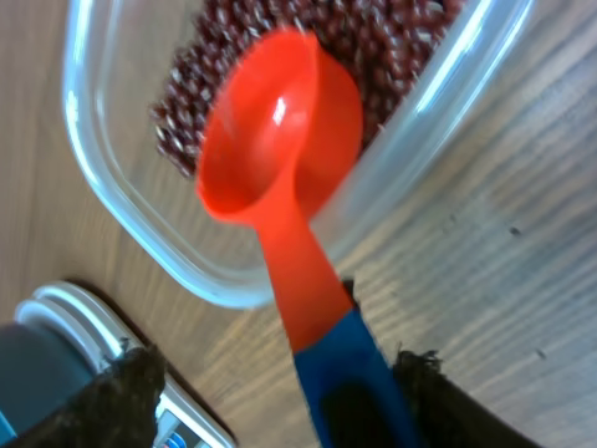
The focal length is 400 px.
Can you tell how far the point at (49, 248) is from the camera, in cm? Roughly 35.4 centimeters
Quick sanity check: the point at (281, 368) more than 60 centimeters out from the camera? No
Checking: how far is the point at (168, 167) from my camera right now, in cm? Roughly 24.1 centimeters
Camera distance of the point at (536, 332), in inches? Roughly 6.6 inches
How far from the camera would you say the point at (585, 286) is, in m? Roughly 0.153 meters
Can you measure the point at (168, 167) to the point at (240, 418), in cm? Roughly 18.6 centimeters
